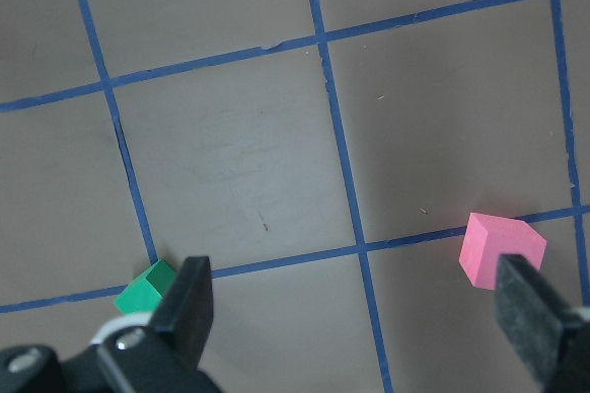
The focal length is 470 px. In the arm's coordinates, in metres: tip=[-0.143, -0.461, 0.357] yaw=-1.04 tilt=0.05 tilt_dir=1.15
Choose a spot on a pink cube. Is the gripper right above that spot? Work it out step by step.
Pink cube: at (492, 236)
Going straight down, the gripper lands at: (347, 129)
Offset right in the image ~ 0.139 m
Offset up in the image ~ -0.098 m
Image right, in the arm's axes = (cos(yaw), sin(yaw)) = (cos(-1.04), sin(-1.04)) = (0.506, -0.862)
Image up, in the arm's axes = (-sin(yaw), cos(yaw)) = (0.862, 0.506)
Move = offset right * image right + offset up * image up = 0.139 * (0.506, -0.862) + (-0.098) * (0.862, 0.506) = (-0.014, -0.169) m
Goal = tip + move = (-0.143, -0.461) + (-0.014, -0.169) = (-0.157, -0.630) m
Length of the move = sqrt((-0.014)**2 + (-0.169)**2) = 0.170 m
Lined up (within 0.02 m)? 0.170 >= 0.02, so no
